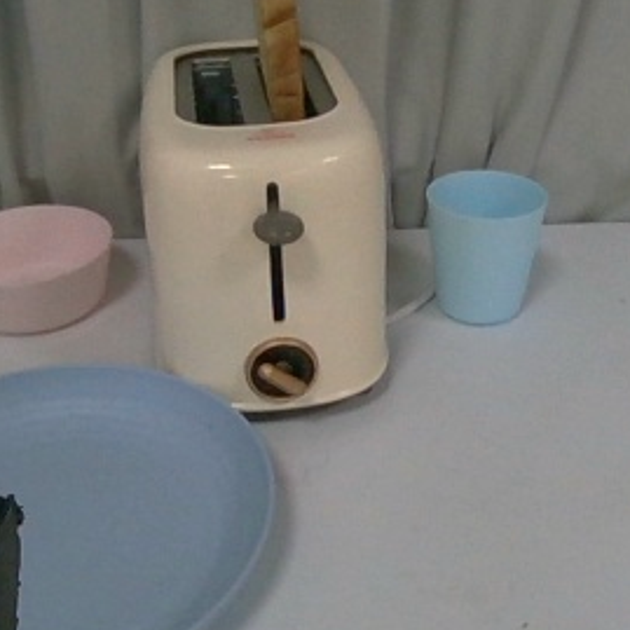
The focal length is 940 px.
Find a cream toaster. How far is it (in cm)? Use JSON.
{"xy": [268, 223], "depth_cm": 45.3}
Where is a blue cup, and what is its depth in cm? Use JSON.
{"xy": [507, 204], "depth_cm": 62.6}
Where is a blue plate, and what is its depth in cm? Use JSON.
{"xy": [137, 474], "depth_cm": 49.3}
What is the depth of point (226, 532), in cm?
44.8
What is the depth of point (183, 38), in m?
0.630
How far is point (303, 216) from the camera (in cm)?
47.1
